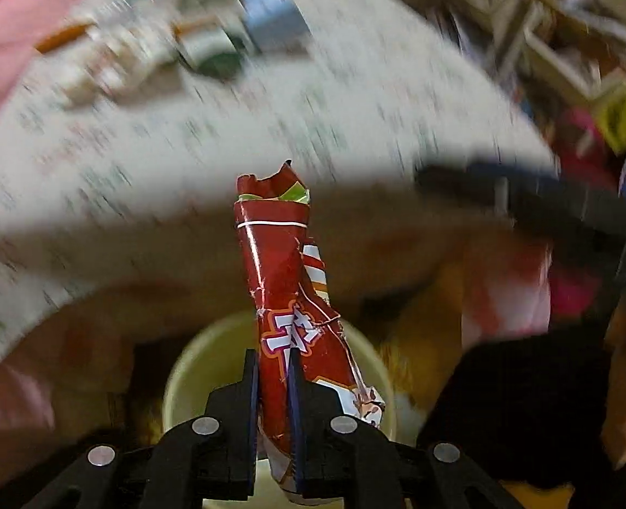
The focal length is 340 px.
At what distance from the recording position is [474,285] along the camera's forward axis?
0.427m

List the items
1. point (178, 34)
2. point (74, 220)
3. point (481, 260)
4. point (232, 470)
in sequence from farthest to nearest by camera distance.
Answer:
point (481, 260) > point (178, 34) > point (74, 220) > point (232, 470)

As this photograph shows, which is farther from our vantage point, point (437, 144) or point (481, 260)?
point (481, 260)

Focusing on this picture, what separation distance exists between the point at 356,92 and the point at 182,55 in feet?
0.448

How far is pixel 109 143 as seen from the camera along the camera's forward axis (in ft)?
0.566

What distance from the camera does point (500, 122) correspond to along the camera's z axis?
0.876 ft

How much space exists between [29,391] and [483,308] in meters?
0.512

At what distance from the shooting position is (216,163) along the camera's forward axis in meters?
0.178

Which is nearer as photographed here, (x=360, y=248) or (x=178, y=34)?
(x=178, y=34)

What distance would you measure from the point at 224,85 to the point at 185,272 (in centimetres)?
14.0

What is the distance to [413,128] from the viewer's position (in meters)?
0.228

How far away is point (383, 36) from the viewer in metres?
0.320

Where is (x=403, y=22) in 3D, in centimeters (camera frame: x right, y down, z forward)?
(13.4, -31.4, 36.8)

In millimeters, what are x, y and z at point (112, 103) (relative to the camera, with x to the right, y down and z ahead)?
(-138, -111, 192)

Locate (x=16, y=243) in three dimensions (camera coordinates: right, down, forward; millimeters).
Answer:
(-178, -10, 145)

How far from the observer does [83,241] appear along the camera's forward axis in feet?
0.541

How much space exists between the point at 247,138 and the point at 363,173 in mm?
73

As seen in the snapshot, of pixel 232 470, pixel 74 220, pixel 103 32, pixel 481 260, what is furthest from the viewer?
pixel 481 260

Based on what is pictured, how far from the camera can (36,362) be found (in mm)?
187

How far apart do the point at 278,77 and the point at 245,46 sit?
58mm

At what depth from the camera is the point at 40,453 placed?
0.164 meters

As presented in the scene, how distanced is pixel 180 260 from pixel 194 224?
3.5cm
